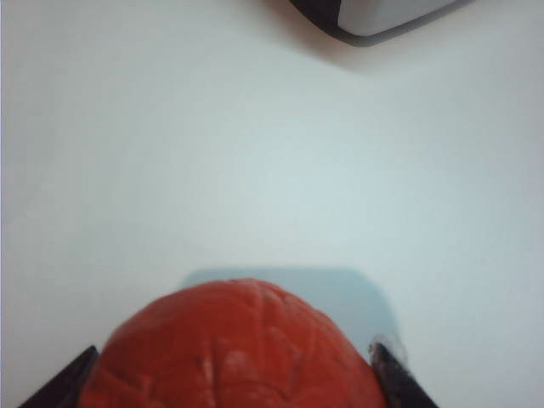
- pixel [34, 120] or pixel [167, 319] in front: pixel [167, 319]
- depth to pixel [442, 112]: 17.8 cm
- true distance pixel [384, 141] to pixel [442, 112]: 3.2 cm
